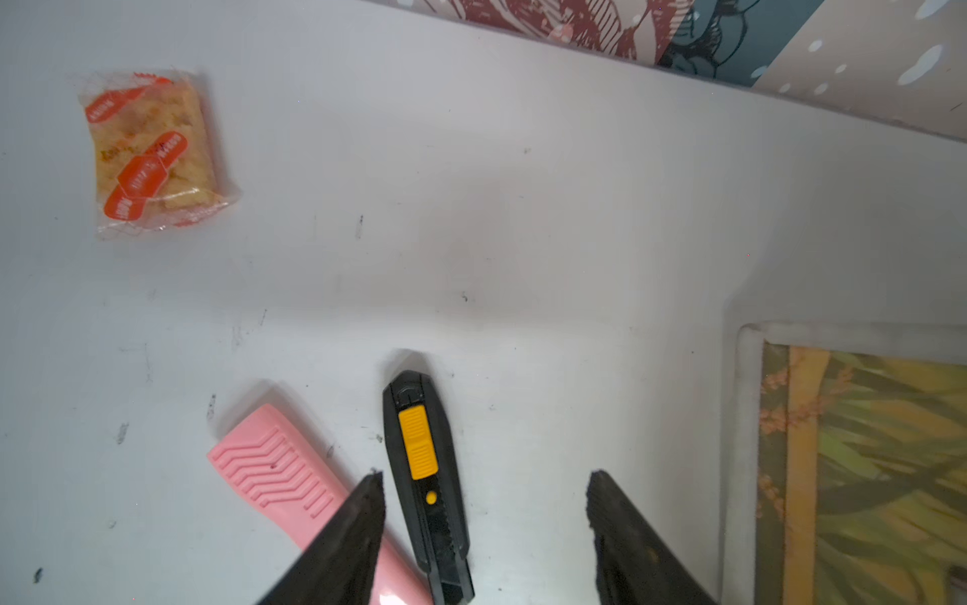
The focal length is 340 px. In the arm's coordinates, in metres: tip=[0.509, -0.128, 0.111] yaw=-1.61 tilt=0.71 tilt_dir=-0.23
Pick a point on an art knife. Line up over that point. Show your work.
Art knife: pixel (427, 482)
Going straight down, the gripper lands at: (455, 438)
Error right in the picture ~ -0.014 m
Error up in the picture ~ -0.019 m
Picture right, in the arm's axes = (cos(yaw), sin(yaw)) = (cos(-1.61), sin(-1.61)) = (-0.039, -0.999)
Picture up, in the arm's axes = (-sin(yaw), cos(yaw)) = (0.999, -0.039)
Move = error right * picture right + error up * picture up = -0.014 * (-0.039, -0.999) + (-0.019) * (0.999, -0.039) = (-0.018, 0.015) m
New position = tip + move = (0.509, -0.128) + (-0.018, 0.015) = (0.491, -0.113) m
Length of the move = sqrt((-0.018)**2 + 0.015**2) = 0.023 m
Lined up already (within 0.02 m)? 0.023 >= 0.02, so no
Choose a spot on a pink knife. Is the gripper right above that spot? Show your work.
Pink knife: pixel (278, 472)
Going straight down, the gripper lands at: (455, 438)
Error right in the picture ~ -0.084 m
Error up in the picture ~ -0.011 m
Picture right, in the arm's axes = (cos(yaw), sin(yaw)) = (cos(-1.61), sin(-1.61)) = (-0.039, -0.999)
Picture up, in the arm's axes = (-sin(yaw), cos(yaw)) = (0.999, -0.039)
Move = error right * picture right + error up * picture up = -0.084 * (-0.039, -0.999) + (-0.011) * (0.999, -0.039) = (-0.008, 0.084) m
New position = tip + move = (0.509, -0.128) + (-0.008, 0.084) = (0.501, -0.044) m
Length of the move = sqrt((-0.008)**2 + 0.084**2) = 0.084 m
Lined up (within 0.02 m)? 0.084 >= 0.02, so no
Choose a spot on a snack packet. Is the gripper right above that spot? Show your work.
Snack packet: pixel (152, 152)
Going straight down, the gripper lands at: (455, 438)
Error right in the picture ~ -0.157 m
Error up in the picture ~ 0.135 m
Picture right, in the arm's axes = (cos(yaw), sin(yaw)) = (cos(-1.61), sin(-1.61)) = (-0.039, -0.999)
Picture up, in the arm's axes = (-sin(yaw), cos(yaw)) = (0.999, -0.039)
Move = error right * picture right + error up * picture up = -0.157 * (-0.039, -0.999) + 0.135 * (0.999, -0.039) = (0.141, 0.152) m
New position = tip + move = (0.509, -0.128) + (0.141, 0.152) = (0.650, 0.024) m
Length of the move = sqrt(0.141**2 + 0.152**2) = 0.207 m
Lined up (within 0.02 m)? 0.207 >= 0.02, so no
